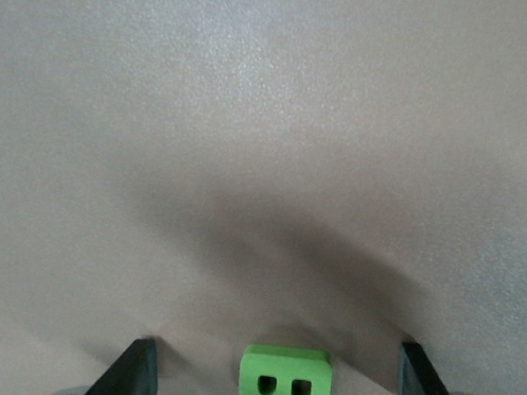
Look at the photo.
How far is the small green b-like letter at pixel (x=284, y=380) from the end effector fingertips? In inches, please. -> 1.1 inches.
